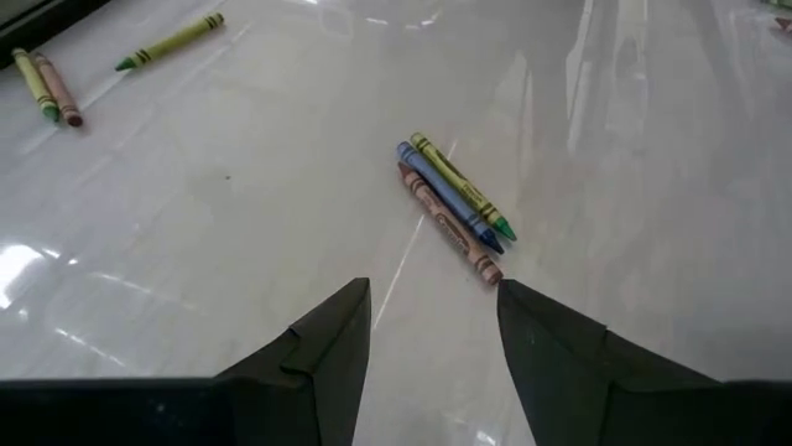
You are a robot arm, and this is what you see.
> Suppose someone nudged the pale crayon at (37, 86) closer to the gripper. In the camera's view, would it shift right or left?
right
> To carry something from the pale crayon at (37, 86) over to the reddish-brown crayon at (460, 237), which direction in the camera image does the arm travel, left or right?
right
